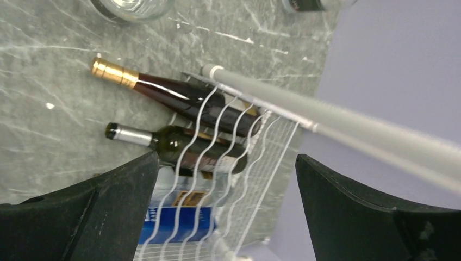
does the gripper need to shift right to line up with the gold foil cap

No.

Looking at the image, is the bottle at (181, 95) situated on the gripper's left or right?

Left.

